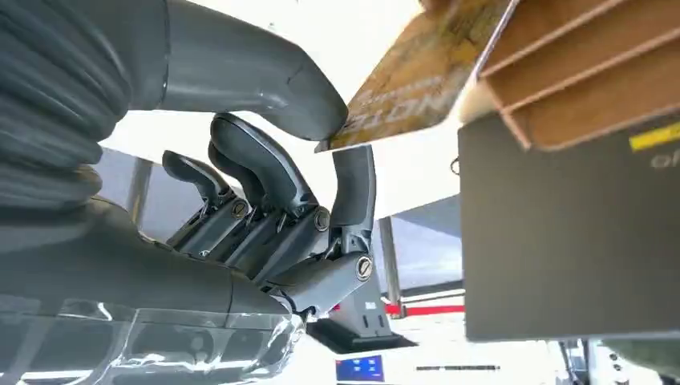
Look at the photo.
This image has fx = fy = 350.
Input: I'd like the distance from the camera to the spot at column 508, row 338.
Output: about 0.25 metres
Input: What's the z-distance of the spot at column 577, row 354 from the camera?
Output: about 1.71 metres
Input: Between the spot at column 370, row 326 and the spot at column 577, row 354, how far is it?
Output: about 1.13 metres
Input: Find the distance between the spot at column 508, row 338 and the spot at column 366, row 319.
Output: about 1.23 metres
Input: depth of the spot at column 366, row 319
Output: about 1.41 metres
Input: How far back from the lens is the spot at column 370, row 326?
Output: about 1.41 metres
